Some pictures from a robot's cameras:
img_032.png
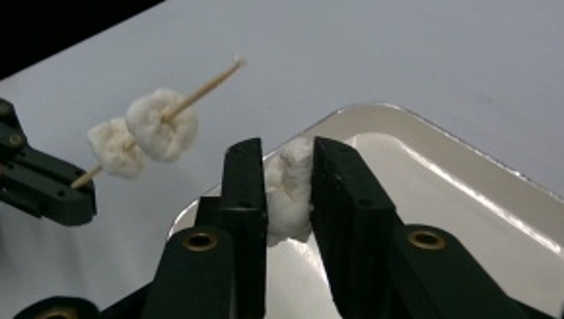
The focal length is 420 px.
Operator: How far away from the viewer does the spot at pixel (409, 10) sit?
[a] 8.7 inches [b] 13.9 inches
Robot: [b] 13.9 inches
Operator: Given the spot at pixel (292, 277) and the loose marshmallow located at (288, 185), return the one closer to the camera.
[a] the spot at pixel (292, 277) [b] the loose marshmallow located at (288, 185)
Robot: [b] the loose marshmallow located at (288, 185)
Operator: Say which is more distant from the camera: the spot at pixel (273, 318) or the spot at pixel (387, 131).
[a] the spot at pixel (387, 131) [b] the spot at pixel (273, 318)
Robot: [a] the spot at pixel (387, 131)
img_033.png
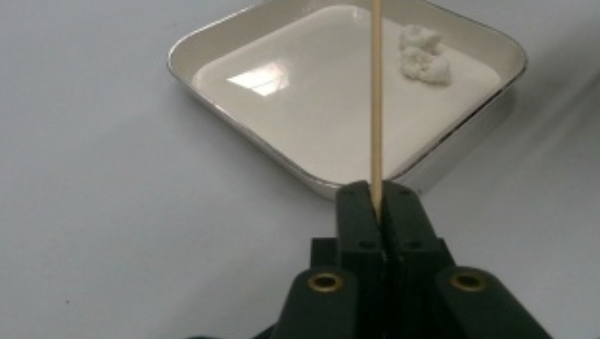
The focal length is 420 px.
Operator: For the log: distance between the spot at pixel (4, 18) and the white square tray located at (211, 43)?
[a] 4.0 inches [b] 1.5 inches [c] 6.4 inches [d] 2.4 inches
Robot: [c] 6.4 inches
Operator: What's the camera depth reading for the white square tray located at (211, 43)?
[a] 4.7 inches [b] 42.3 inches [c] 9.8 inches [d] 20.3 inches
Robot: [c] 9.8 inches
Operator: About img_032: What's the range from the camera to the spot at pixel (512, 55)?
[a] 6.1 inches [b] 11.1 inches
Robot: [b] 11.1 inches
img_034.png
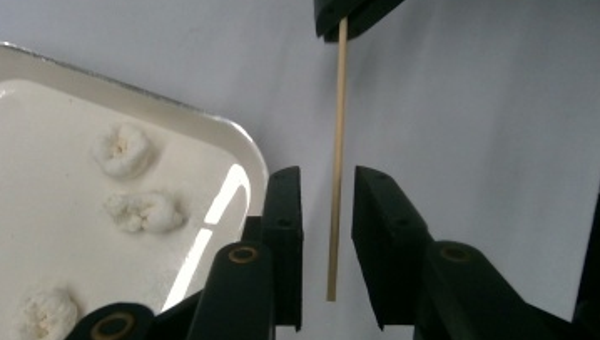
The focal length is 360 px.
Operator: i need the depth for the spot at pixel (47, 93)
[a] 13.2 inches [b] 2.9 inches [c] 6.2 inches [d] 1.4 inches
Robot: [c] 6.2 inches
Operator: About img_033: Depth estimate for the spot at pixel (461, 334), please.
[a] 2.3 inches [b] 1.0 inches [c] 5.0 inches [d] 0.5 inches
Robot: [a] 2.3 inches
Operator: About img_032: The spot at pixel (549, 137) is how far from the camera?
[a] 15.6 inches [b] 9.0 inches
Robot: [b] 9.0 inches
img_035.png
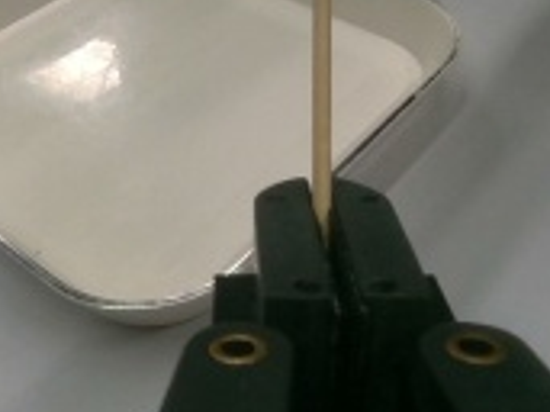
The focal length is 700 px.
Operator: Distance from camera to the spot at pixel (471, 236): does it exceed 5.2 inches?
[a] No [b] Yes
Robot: [b] Yes
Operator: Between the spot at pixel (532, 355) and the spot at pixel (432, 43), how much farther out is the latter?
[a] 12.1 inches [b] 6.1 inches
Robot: [b] 6.1 inches
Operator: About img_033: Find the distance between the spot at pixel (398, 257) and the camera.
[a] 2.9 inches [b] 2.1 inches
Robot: [a] 2.9 inches
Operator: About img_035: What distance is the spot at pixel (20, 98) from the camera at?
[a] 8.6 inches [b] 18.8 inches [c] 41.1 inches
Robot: [a] 8.6 inches
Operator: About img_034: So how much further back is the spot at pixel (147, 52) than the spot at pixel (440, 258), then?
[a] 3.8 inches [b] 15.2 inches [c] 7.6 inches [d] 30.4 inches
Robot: [a] 3.8 inches
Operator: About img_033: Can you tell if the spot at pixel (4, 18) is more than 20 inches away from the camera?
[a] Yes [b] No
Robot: [b] No
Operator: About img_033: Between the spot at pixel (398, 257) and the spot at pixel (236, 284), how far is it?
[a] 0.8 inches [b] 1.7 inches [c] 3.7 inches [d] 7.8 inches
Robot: [c] 3.7 inches
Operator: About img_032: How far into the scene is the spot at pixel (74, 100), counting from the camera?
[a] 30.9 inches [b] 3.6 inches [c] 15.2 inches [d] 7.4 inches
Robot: [c] 15.2 inches
